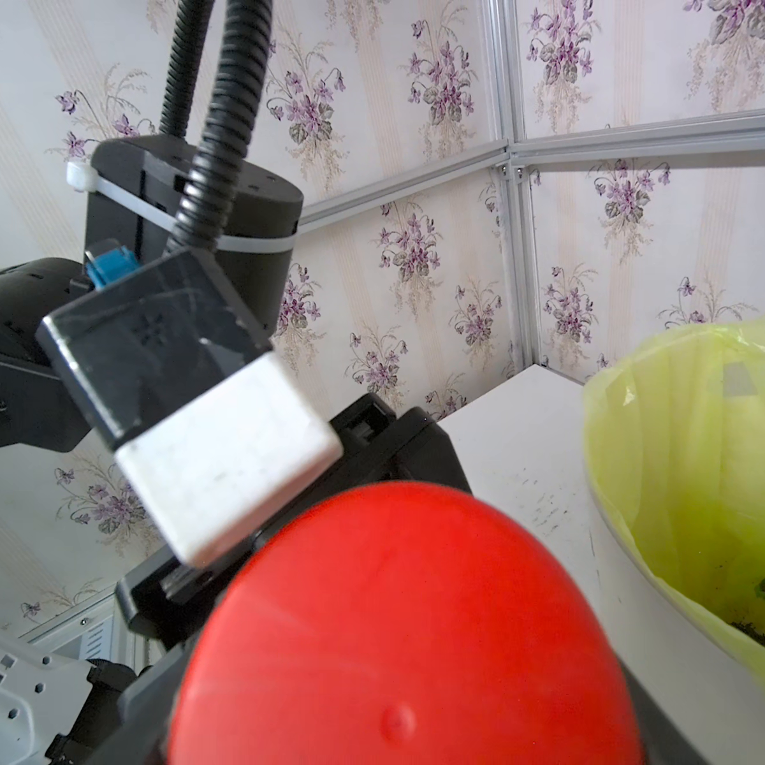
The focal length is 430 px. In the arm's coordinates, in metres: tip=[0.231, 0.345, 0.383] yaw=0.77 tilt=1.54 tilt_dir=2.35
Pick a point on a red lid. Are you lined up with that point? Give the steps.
Red lid: pixel (368, 630)
Where the gripper would land if it went straight down: (407, 625)
Gap right in the image ≈ 0.003 m
Gap up in the image ≈ -0.023 m
Image right, in the arm's axes = (cos(yaw), sin(yaw)) = (cos(0.77), sin(0.77)) = (0.718, 0.696)
Image up, in the arm's axes = (-sin(yaw), cos(yaw)) = (-0.696, 0.718)
Move = gap right × image right + gap up × image up = 0.003 × (0.718, 0.696) + (-0.023) × (-0.696, 0.718) = (0.018, -0.014) m
New position = tip + move = (0.231, 0.345) + (0.018, -0.014) = (0.249, 0.331) m
Distance to move = √(0.018² + (-0.014)²) = 0.023 m
Lined up (within 0.02 m)? 0.023 ≥ 0.02, so no
